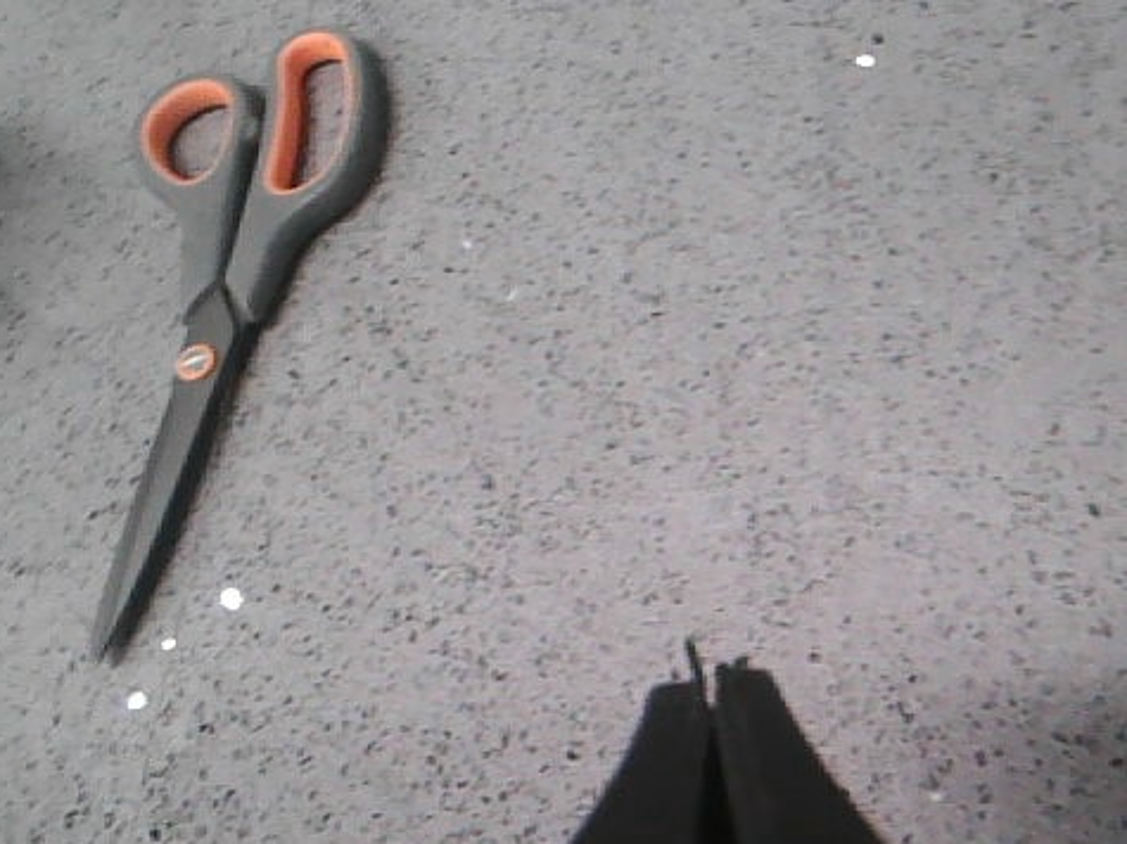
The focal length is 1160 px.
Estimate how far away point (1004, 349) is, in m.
0.270
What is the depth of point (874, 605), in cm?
24.8
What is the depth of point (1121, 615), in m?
0.237
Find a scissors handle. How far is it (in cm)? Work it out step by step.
Position in the image: (290, 212)
Edge pixels: (257, 169), (364, 193)
Apparent span = √((364 - 257)² + (193 - 169)²) = 110 px
Physical span ≈ 3.2 cm
Depth = focal length × physical span / apparent span = 1160 × 3.2 / 110 = 33.7 cm
